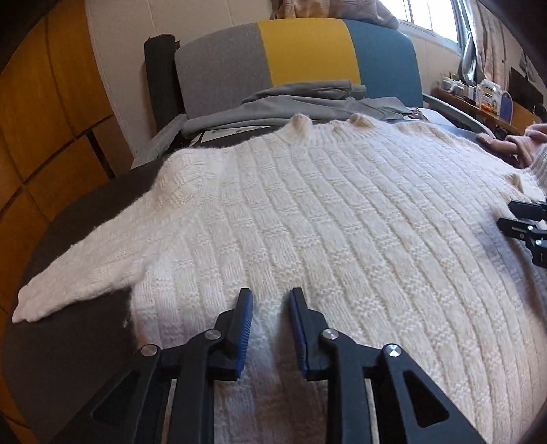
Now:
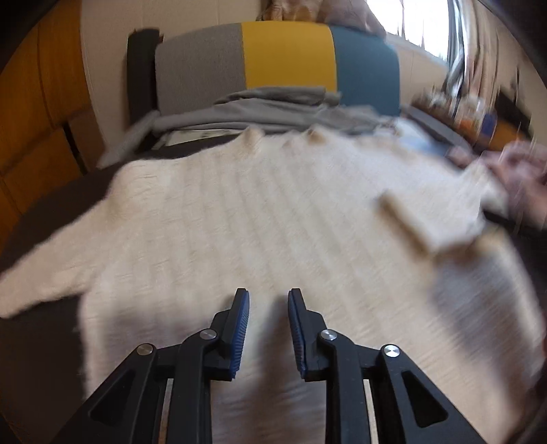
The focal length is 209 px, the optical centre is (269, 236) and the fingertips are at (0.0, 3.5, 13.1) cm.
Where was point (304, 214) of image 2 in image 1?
[370, 194]
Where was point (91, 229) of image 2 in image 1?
[136, 220]
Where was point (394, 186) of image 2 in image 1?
[442, 168]
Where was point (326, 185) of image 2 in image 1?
[383, 167]
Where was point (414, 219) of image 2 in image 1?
[464, 198]
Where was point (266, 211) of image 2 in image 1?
[332, 191]
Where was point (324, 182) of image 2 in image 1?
[381, 164]
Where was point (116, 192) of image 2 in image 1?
[164, 180]
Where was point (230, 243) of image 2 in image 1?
[305, 220]
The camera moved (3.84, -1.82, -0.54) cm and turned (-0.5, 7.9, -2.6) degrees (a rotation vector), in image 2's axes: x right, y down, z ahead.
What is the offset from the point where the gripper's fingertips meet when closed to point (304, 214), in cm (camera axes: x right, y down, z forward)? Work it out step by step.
Same point in image 1: (370, 194)
Lens distortion: too large to triangulate
Depth by eye ≈ 18.6 cm
Right of the camera = (x - centre x) * depth / focal length = (304 - 269) * 18.6 / 209 = 3.1 cm
Down from the camera = (y - centre y) * depth / focal length = (214 - 236) * 18.6 / 209 = -2.0 cm
Offset = (right, down, depth) - fingertips = (3.1, -2.0, 18.6) - (0.0, 3.5, 13.1) = (3.1, -5.5, 5.5) cm
Would closing now pinch that exact spot? no
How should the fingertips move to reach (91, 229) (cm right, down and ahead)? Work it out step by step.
Same point in image 1: (136, 220)
Lens distortion: significant, but it mostly cancels in the depth
Without the rotation = (136, 220) rotated by (0.5, -7.9, 2.6) degrees = (92, 209)
Disparity in y = 209 - 229 = -20 px
Pixels from centre = 209 - 236 = -27 px
Depth = (focal length * move down - pixels from centre * move ahead) / disparity = (209 * (-1.82) - (-27) * (-0.54)) / (-20) = (-380.38 - 14.58) / (-20) = -394.96 / (-20) = 19.7 cm
Right of the camera ≈ -23.0 cm
Down from the camera ≈ -1.0 cm
Offset = (right, down, depth) - fingertips = (-23.0, -1.0, 19.7) - (0.0, 3.5, 13.1) = (-23.0, -4.5, 6.6) cm
Would closing now pinch that exact spot? no
